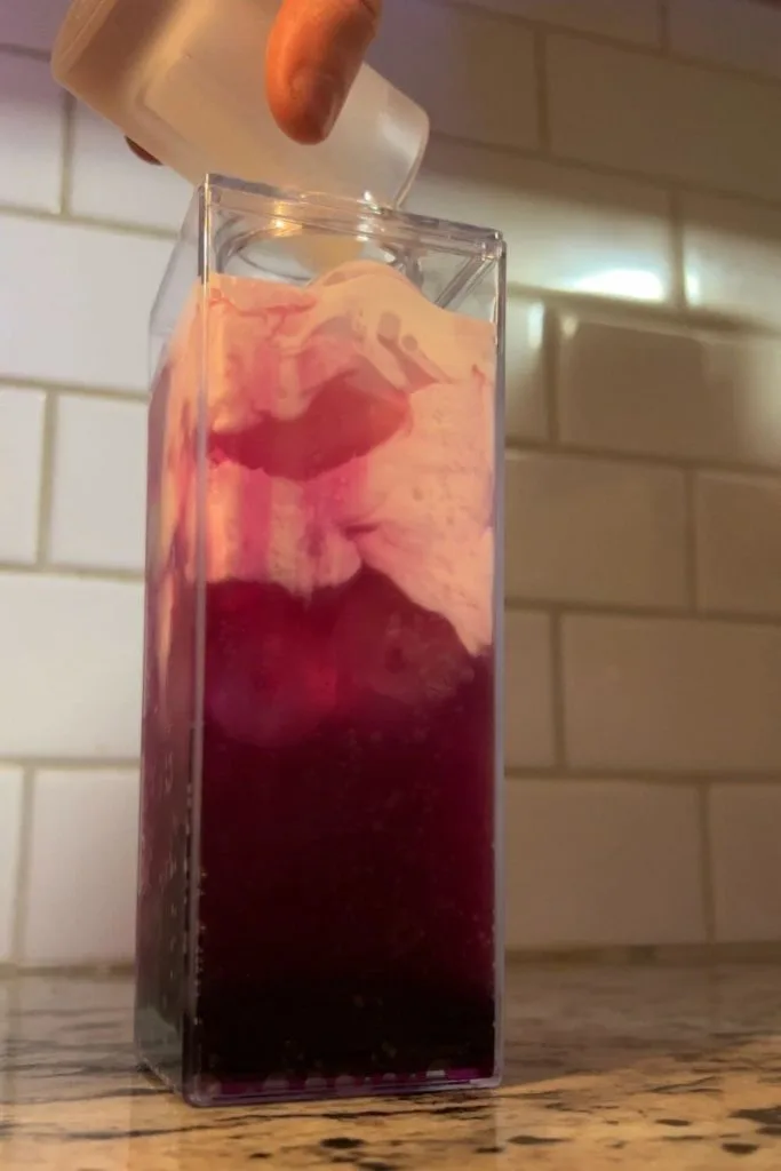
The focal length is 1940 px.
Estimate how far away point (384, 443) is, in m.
0.360
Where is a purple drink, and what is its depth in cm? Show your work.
Position in the image: (320, 696)
Endpoints: (313, 1089), (337, 270)
Apparent size = √((337 - 313)² + (1089 - 270)²) = 819 px
Actual size ≈ 15.0 cm
Depth = focal length · actual size / apparent size = 1940 · 15.0 / 819 = 35.5 cm
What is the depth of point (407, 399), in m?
0.363
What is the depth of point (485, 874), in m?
0.362
